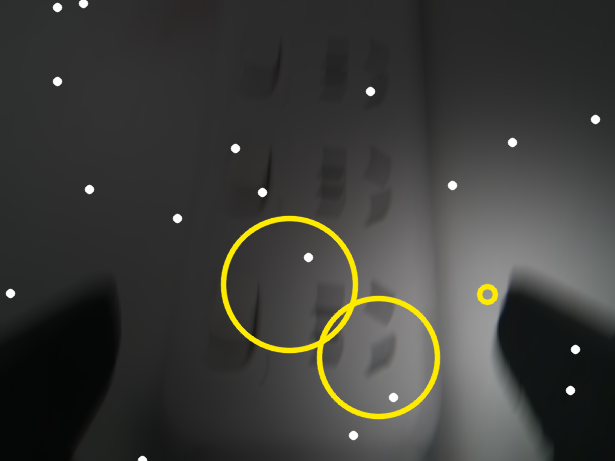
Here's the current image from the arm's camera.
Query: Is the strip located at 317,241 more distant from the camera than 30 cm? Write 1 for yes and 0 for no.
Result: 0
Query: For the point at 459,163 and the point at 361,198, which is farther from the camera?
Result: The point at 459,163.
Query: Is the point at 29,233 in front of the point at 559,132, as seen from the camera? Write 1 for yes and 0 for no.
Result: 1
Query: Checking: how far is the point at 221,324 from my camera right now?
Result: I'd estimate 11.8 cm.
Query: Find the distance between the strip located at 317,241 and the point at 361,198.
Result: Straight line: 1.9 cm.
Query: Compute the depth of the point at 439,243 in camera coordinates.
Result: Roughly 16.8 cm.
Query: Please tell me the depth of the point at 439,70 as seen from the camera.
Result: It's roughly 19.8 cm from the lens.
